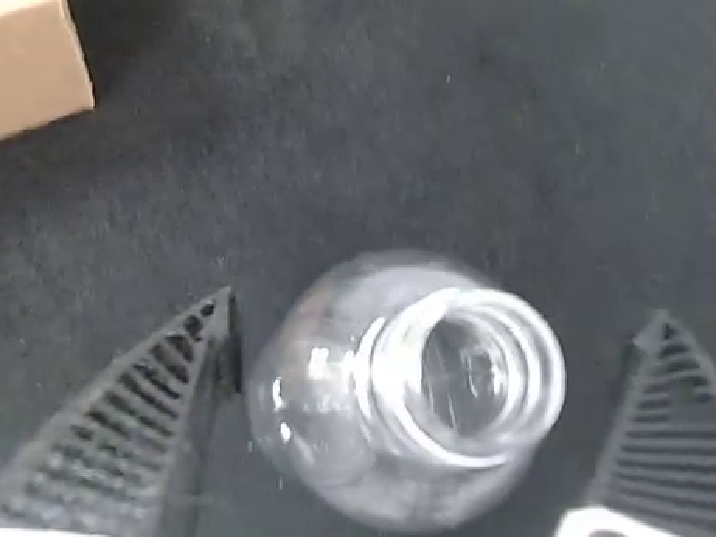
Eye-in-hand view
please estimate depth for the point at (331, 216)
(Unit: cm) That's 19.1 centimetres.
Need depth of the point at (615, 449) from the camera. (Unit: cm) It's 9.5 centimetres away.
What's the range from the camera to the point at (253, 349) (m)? Depth: 0.180 metres.
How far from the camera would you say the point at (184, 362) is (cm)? It's roughly 11.2 centimetres from the lens.
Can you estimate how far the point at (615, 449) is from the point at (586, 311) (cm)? 10.6 centimetres
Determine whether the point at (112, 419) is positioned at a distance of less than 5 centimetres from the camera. no
